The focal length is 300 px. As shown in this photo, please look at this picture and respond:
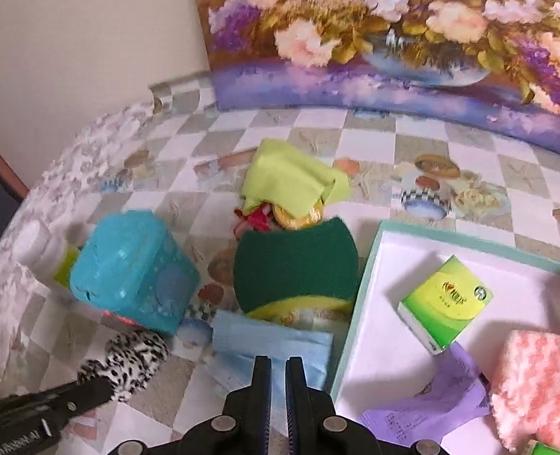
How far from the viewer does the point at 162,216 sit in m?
0.346

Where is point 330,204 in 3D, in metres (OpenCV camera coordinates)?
(0.050, -0.023, 0.298)

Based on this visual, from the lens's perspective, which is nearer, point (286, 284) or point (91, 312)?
point (286, 284)

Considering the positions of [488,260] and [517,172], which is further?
[517,172]

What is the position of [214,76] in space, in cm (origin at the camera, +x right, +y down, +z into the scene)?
(-10.1, -24.7, 43.4)

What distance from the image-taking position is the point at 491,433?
0.140 metres

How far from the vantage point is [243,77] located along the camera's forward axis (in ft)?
1.380

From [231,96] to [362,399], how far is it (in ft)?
1.466

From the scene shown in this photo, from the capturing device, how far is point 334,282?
8.50 inches

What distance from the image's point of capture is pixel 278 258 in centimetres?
23.9

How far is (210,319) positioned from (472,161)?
1.101ft

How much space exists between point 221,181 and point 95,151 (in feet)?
1.242

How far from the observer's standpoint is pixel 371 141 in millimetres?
346

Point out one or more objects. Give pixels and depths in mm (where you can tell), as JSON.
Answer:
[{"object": "lime cloth", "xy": [288, 179], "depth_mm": 280}, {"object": "blue face mask", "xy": [269, 346], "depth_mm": 204}, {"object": "flower painting", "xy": [406, 23]}, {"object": "white tray", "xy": [371, 283], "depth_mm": 228}, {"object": "purple cloth", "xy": [430, 405], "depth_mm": 144}, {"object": "pink fluffy cloth", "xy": [547, 390]}]

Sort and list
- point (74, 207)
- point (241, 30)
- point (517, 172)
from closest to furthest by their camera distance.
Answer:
1. point (517, 172)
2. point (241, 30)
3. point (74, 207)

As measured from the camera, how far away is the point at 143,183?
40.0 cm

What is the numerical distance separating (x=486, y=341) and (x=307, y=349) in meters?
0.145

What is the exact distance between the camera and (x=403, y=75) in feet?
1.118
